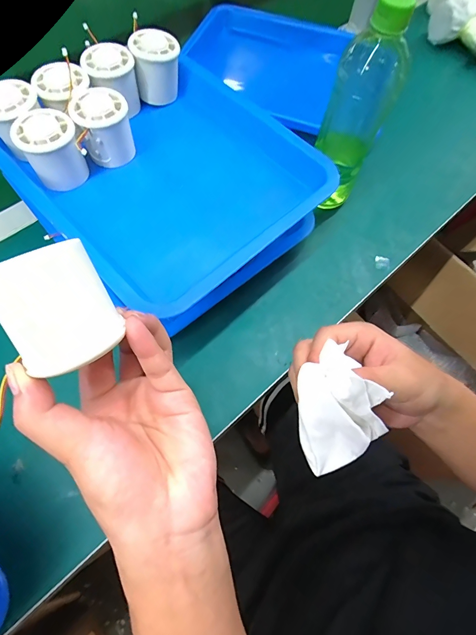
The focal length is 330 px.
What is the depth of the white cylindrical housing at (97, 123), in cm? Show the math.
Opposite edges: (87, 88), (125, 165)
Physical size: about 9.2 cm
Apparent size = sqrt((125 - 87)^2 + (165 - 88)^2) = 86 px
Depth = focal length * physical size / apparent size = 330 * 9.2 / 86 = 35.3 cm
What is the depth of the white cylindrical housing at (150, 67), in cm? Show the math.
Opposite edges: (147, 28), (166, 105)
Physical size: about 9.5 cm
Apparent size = sqrt((166 - 147)^2 + (105 - 28)^2) = 79 px
Depth = focal length * physical size / apparent size = 330 * 9.5 / 79 = 39.7 cm
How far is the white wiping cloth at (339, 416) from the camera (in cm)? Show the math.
Opposite edges: (330, 339), (330, 473)
Physical size: about 8.8 cm
Apparent size = 473 - 339 = 134 px
Depth = focal length * physical size / apparent size = 330 * 8.8 / 134 = 21.7 cm
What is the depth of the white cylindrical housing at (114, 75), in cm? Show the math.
Opposite edges: (97, 43), (136, 115)
Physical size: about 9.5 cm
Apparent size = sqrt((136 - 97)^2 + (115 - 43)^2) = 82 px
Depth = focal length * physical size / apparent size = 330 * 9.5 / 82 = 38.2 cm
